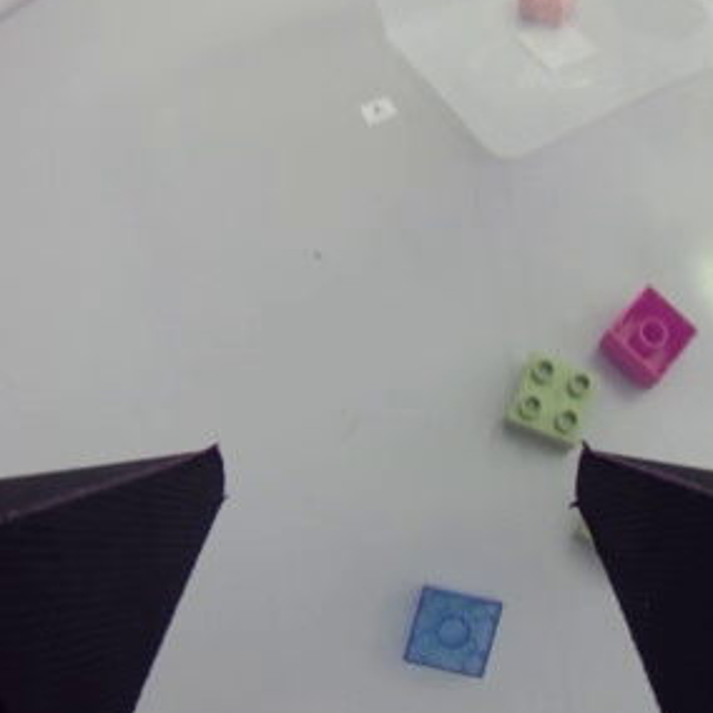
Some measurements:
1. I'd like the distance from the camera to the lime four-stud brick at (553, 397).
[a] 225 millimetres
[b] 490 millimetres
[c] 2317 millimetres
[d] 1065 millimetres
[a]
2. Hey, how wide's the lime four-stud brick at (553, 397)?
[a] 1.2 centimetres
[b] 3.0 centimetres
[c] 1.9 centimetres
[b]
